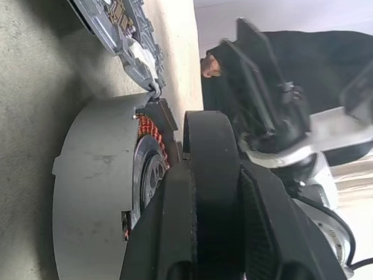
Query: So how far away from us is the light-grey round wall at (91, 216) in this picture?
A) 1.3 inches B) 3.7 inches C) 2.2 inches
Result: B
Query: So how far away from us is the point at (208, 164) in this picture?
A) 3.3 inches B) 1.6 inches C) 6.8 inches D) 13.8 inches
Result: A
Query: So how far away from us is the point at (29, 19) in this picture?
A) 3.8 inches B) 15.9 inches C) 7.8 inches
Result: A
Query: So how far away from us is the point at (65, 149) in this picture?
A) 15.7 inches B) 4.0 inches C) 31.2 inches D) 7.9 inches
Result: B
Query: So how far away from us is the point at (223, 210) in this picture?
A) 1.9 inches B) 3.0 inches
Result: B
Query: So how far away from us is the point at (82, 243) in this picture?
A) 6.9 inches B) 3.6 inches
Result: B
